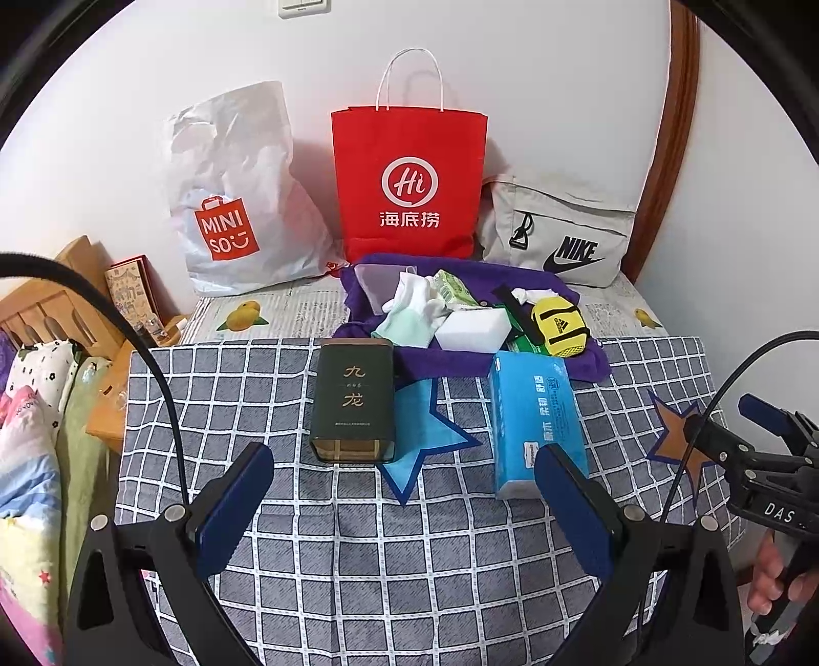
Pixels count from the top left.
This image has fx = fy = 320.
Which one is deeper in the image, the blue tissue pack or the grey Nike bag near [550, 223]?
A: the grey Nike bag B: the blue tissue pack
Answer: A
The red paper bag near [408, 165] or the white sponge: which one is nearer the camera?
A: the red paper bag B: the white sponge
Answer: B
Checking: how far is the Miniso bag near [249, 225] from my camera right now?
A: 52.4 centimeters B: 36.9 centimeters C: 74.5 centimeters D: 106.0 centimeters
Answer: B
